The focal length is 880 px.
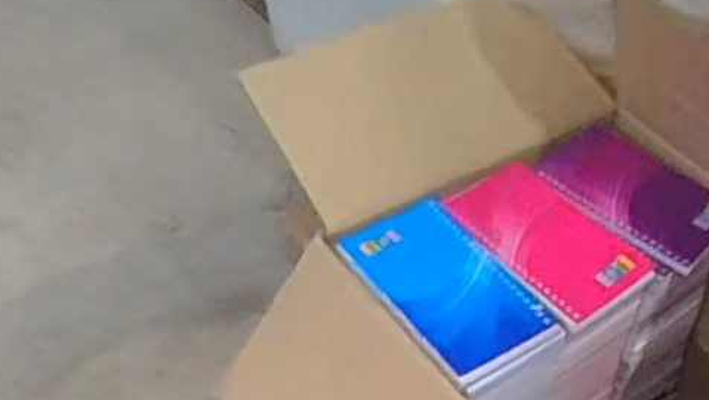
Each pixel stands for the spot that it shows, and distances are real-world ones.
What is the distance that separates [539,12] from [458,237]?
0.582 feet

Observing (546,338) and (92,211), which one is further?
(92,211)

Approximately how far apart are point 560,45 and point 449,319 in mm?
251

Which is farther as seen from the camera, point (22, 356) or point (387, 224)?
point (22, 356)

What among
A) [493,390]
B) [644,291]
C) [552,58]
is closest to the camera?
[493,390]

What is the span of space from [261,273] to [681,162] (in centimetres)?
124.5

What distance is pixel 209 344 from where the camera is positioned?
61.03 inches

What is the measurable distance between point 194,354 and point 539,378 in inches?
42.21

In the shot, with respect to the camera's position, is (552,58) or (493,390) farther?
(552,58)

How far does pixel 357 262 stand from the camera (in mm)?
572

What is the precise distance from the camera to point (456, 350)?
1.709 ft

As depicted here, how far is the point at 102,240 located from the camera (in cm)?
175.4

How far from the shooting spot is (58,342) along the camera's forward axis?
153.6 cm

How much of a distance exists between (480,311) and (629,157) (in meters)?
0.185

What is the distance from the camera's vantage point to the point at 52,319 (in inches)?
66.68

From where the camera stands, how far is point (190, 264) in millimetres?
1770

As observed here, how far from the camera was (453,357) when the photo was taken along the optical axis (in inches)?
20.36

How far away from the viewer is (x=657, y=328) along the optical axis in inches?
24.86

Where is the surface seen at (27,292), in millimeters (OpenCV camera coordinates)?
(-629, 178, 1692)

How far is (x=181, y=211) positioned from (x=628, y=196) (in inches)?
50.14

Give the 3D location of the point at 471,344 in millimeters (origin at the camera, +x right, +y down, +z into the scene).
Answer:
(70, 87, 526)

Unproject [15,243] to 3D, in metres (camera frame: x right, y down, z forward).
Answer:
(-0.678, 0.087, 1.760)

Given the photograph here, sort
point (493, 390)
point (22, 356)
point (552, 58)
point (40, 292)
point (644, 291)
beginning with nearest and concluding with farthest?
1. point (493, 390)
2. point (644, 291)
3. point (552, 58)
4. point (22, 356)
5. point (40, 292)
